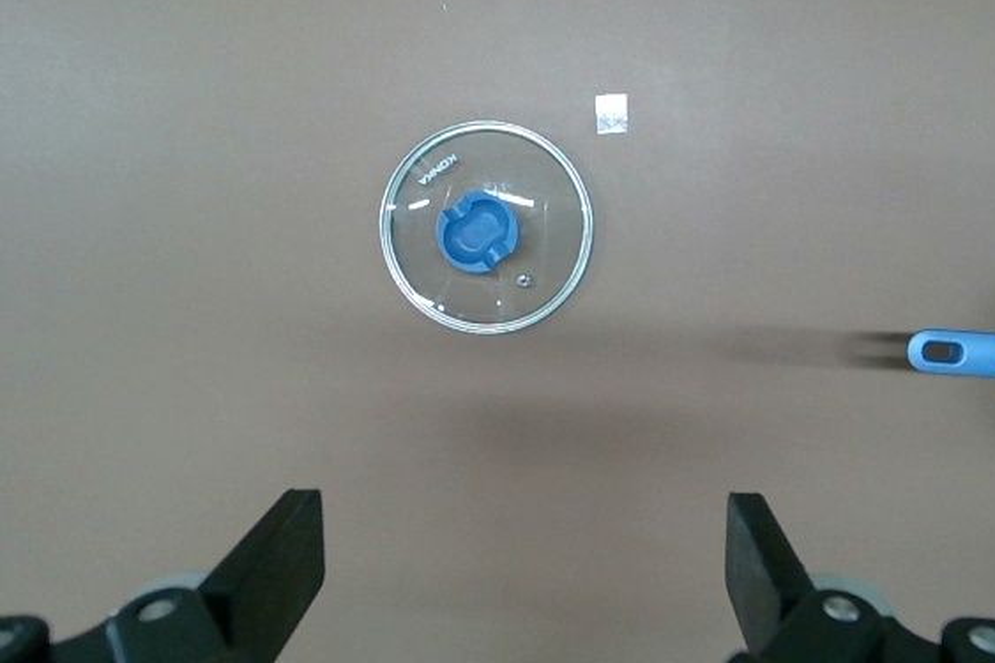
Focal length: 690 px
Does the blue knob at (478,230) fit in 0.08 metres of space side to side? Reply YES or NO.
YES
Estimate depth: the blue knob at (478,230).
51.1 centimetres
